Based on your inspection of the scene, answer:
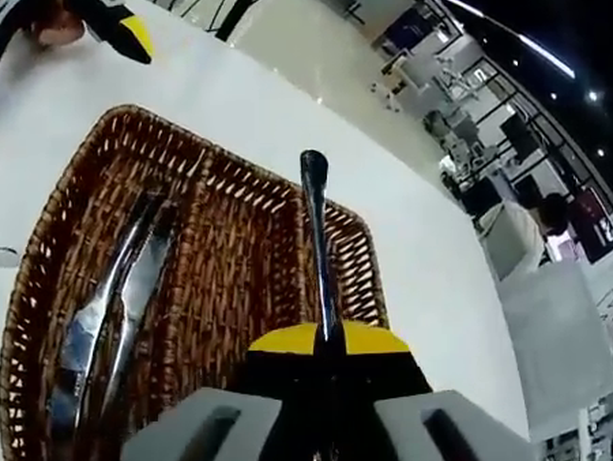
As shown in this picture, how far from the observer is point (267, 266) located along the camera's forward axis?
0.237 meters

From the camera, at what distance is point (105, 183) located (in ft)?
0.571

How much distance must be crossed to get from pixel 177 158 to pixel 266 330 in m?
0.148

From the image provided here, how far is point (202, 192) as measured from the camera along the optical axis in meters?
0.181

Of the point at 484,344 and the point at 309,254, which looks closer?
the point at 309,254

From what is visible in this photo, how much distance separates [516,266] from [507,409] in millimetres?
924

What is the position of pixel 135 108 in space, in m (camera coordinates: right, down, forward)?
(-0.124, -0.081, 0.164)

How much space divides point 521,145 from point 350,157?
3.499 m

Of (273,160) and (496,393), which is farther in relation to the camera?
(496,393)

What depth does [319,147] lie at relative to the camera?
396 millimetres

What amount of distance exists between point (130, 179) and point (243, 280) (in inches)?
4.68

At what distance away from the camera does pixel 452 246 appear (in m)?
0.552

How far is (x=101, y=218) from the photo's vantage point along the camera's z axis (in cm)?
16.3

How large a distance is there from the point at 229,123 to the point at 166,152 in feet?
0.404

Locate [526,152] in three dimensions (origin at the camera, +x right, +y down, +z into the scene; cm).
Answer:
(267.8, -87.6, 265.7)

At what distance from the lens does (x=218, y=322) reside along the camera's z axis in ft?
0.619

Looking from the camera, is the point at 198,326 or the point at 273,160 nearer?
the point at 198,326

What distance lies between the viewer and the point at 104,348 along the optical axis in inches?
5.07

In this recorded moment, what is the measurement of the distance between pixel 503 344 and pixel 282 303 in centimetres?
59.4

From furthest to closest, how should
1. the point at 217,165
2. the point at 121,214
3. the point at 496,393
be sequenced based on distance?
the point at 496,393, the point at 217,165, the point at 121,214

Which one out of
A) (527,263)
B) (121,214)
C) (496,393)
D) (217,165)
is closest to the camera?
(121,214)

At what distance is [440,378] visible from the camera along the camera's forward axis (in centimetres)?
31.4

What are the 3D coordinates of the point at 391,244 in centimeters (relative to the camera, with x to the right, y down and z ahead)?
(11.9, 2.1, 39.1)
